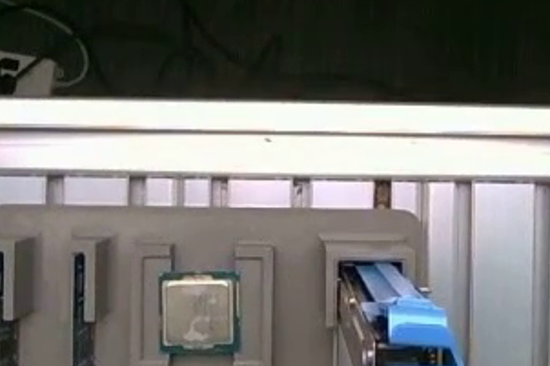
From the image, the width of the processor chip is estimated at 1.4 inches.
